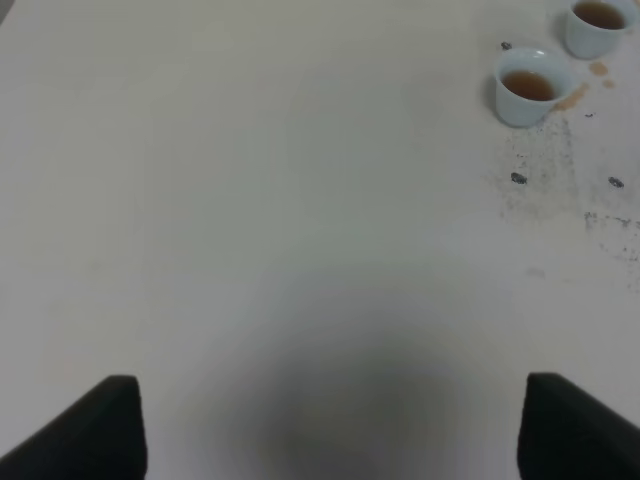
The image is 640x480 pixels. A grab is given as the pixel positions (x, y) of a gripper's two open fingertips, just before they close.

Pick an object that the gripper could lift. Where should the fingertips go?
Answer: [[472, 86], [573, 122]]

